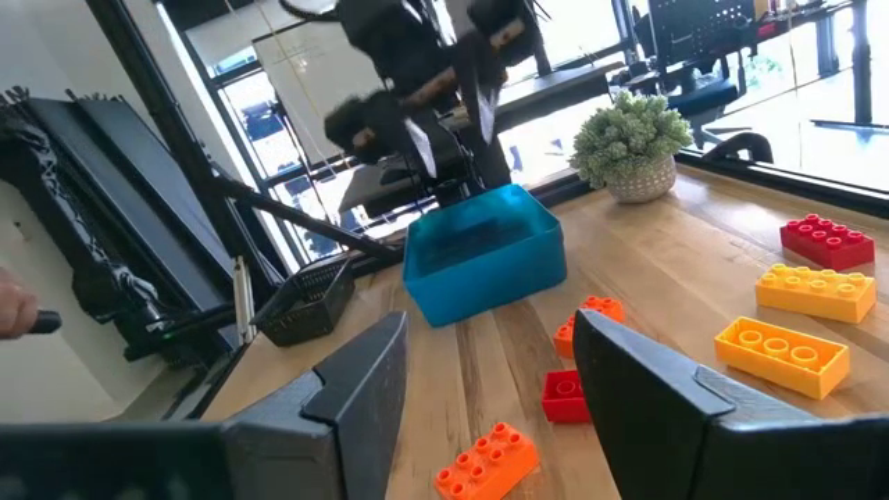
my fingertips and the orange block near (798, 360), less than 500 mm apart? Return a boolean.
True
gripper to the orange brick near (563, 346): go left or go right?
Right
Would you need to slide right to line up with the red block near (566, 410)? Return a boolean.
True
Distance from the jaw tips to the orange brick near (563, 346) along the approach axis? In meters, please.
0.239 m
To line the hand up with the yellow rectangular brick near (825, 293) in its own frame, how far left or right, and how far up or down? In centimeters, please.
Right: 25.3 cm / down: 8.4 cm
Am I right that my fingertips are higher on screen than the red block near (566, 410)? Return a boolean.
True
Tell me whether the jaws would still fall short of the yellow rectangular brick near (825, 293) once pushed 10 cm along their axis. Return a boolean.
True
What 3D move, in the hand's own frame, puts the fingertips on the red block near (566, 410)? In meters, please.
Right: 0.067 m / down: 0.158 m / forward: 0.159 m
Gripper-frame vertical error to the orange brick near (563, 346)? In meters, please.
Down: 0.157 m
